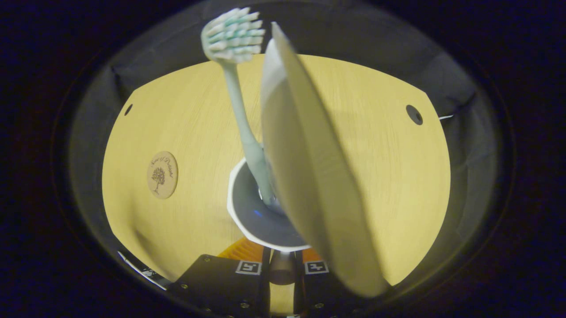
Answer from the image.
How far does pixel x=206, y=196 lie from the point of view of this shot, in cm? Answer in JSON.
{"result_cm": 18.3}
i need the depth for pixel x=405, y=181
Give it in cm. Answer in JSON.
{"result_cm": 17.4}
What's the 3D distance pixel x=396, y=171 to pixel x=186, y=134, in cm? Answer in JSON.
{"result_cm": 36.6}
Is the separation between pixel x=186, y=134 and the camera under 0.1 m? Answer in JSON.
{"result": false}
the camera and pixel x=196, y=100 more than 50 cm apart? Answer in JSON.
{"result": false}
